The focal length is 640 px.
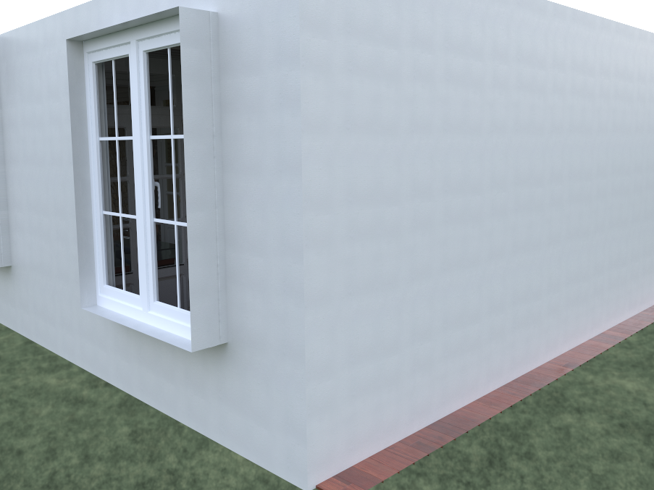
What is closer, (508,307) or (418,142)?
(418,142)

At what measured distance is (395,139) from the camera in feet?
12.6

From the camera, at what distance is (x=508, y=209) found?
4.87 metres

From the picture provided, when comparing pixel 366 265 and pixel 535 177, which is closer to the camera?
pixel 366 265

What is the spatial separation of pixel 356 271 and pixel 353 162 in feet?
2.05

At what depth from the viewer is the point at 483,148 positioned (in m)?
4.55

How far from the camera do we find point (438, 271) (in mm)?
4300

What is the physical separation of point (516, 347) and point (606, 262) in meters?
1.80

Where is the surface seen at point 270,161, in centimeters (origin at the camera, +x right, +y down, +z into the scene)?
(-31, -46, 350)

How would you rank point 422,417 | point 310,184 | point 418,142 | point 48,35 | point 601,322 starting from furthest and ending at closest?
1. point 601,322
2. point 48,35
3. point 422,417
4. point 418,142
5. point 310,184

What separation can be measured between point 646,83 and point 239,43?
195 inches

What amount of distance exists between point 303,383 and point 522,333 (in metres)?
2.39

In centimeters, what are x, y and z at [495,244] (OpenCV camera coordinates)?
(126, -1, 479)

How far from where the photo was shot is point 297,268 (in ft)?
11.3

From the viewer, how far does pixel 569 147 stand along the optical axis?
551cm

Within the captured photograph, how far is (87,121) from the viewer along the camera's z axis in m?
4.72

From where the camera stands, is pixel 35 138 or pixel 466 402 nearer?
pixel 466 402

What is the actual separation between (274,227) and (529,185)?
2456 millimetres

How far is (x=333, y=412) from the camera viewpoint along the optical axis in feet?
12.1

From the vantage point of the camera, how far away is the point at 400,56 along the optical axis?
12.5ft

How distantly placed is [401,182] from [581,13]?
2.81m

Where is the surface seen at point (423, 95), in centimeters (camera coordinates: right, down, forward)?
(61, -94, 399)

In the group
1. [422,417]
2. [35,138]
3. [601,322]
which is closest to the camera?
[422,417]
